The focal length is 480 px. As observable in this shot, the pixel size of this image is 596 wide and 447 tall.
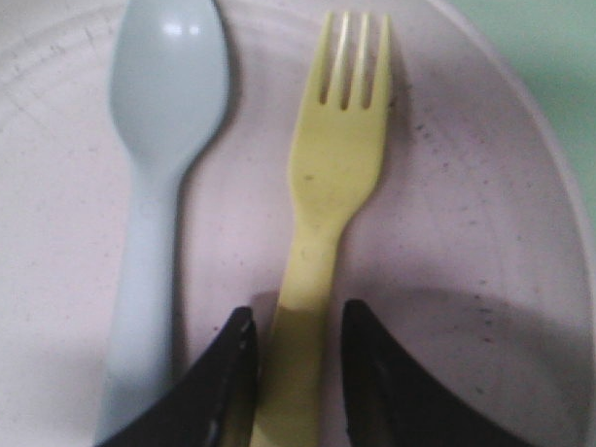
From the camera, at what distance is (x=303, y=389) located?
117 millimetres

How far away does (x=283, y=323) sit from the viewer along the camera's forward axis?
0.389 ft

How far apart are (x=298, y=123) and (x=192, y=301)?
0.058 m

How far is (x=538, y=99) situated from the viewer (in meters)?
0.141

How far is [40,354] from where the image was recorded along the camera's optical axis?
5.26 inches

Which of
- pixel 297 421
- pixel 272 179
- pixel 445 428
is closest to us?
pixel 445 428

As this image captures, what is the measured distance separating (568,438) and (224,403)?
0.272ft

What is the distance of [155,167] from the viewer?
0.132m

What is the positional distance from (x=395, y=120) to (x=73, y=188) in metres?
0.094

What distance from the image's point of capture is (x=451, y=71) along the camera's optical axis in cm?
12.4

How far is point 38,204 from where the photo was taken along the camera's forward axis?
0.449ft

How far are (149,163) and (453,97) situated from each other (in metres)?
0.084

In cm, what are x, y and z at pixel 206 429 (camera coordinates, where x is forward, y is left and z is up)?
(6.7, 1.3, -2.8)

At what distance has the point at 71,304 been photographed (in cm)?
13.5

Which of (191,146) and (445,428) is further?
(191,146)

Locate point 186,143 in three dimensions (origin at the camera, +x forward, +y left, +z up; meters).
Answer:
(0.132, 0.031, 0.022)

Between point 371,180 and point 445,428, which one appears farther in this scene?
point 371,180

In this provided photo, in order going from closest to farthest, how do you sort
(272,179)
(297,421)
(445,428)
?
1. (445,428)
2. (297,421)
3. (272,179)

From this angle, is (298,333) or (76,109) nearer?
(298,333)

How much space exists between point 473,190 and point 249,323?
0.232 feet

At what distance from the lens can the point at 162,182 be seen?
0.132 m

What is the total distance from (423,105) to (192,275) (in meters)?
0.080

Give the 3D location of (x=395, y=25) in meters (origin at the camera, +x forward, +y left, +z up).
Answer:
(0.126, -0.026, 0.052)
